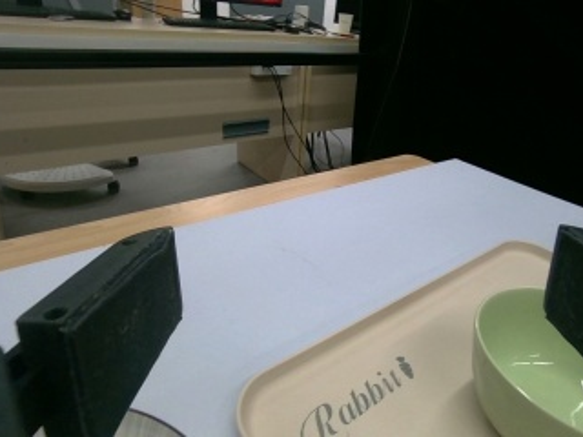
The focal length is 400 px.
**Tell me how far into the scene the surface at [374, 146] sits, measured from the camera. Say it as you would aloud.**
one hundred forty-eight centimetres

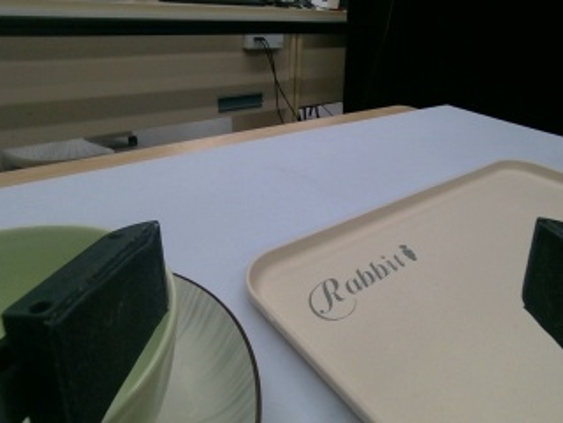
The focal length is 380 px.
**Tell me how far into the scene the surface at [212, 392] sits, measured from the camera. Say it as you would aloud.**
sixteen centimetres

